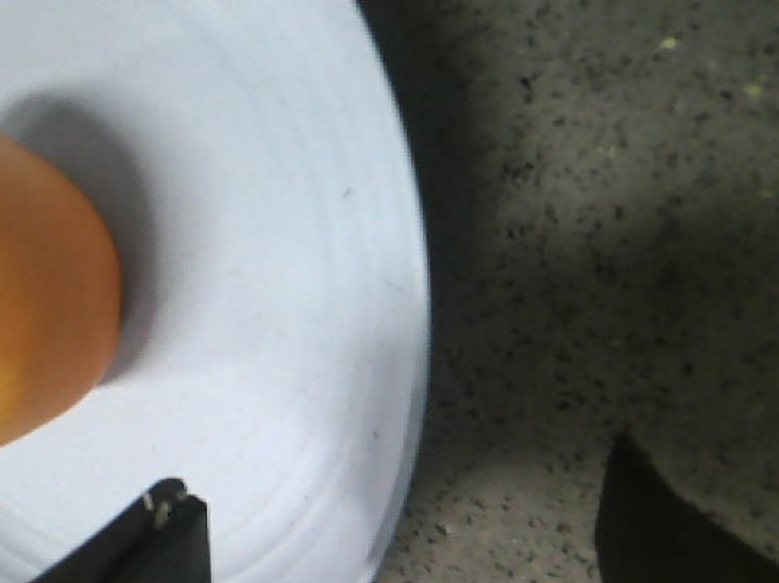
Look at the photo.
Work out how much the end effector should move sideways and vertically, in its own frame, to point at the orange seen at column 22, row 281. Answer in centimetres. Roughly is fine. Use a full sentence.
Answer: The in-plane displacement from the gripper axis to the orange seen at column 22, row 281 amounts to 7 centimetres to the left and 3 centimetres up.
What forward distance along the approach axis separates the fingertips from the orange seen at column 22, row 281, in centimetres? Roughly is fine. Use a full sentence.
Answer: The axial distance from the jaws to the orange seen at column 22, row 281 is 4 centimetres.
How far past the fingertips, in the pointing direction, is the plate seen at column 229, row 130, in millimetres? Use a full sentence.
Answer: The approach-axis offset between the TCP and the plate seen at column 229, row 130 is 71 millimetres.
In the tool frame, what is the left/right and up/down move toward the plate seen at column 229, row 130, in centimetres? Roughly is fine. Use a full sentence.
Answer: Aligning the claw with the plate seen at column 229, row 130 in the gripper's own frame takes 4 centimetres to the left and 6 centimetres up.
